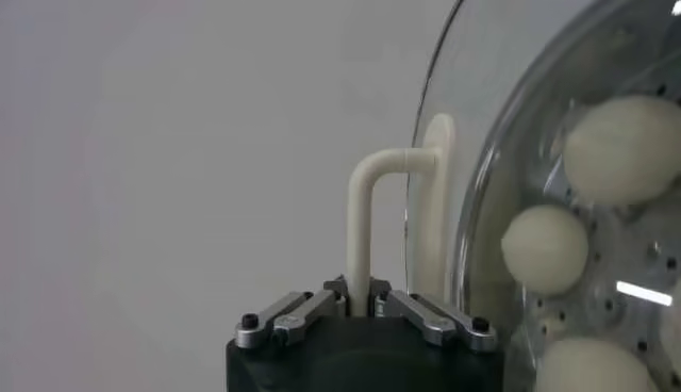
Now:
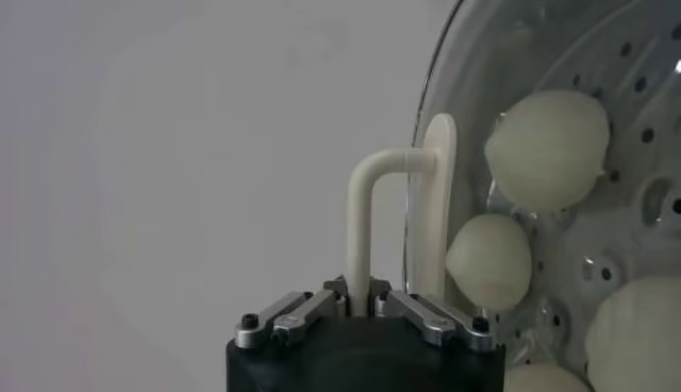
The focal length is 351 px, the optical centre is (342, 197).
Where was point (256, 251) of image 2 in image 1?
[288, 222]
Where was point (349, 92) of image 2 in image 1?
[402, 80]
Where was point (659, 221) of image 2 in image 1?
out of view
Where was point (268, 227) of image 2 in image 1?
[304, 200]
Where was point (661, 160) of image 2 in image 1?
out of view
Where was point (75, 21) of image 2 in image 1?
out of view
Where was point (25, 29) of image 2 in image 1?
out of view
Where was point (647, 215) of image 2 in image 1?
out of view
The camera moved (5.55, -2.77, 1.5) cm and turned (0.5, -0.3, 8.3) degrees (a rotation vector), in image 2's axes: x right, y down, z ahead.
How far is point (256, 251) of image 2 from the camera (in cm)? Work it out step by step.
Same point in image 1: (288, 222)
Lens distortion: small
With the camera's turn undone = (288, 222) rotated by (-0.5, 0.3, -8.3) degrees = (294, 232)
Disparity in x = 294 − 256 = 38 px
Pixels from centre = 294 − 342 = -48 px
Depth = (focal length × move right − pixels from centre × move ahead) / disparity = (351 × 5.55 − (-48) × 1.5) / 38 = (1948.05 − (-72)) / 38 = 2020.05 / 38 = 53.2 cm
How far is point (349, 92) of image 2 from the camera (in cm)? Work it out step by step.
Same point in image 1: (402, 80)
Lens distortion: small
With the camera's turn undone = (402, 80) rotated by (-0.5, 0.3, -8.3) degrees = (386, 76)
Disparity in x = 386 − 349 = 37 px
Pixels from centre = 386 − 342 = 44 px
Depth = (focal length × move right − pixels from centre × move ahead) / disparity = (351 × 5.55 − 44 × 1.5) / 37 = (1948.05 − 66) / 37 = 1882.05 / 37 = 50.9 cm
